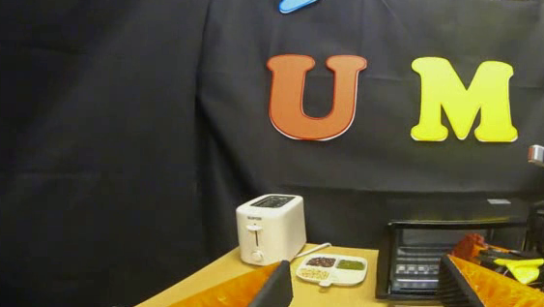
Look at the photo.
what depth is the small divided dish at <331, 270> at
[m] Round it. 0.64 m.
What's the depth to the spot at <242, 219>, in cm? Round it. 69 cm.
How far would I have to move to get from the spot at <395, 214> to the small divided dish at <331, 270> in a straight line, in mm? 228 mm.
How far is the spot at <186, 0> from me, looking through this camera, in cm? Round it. 86 cm.
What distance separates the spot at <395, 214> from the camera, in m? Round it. 0.52 m.
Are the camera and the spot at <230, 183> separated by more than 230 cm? No.
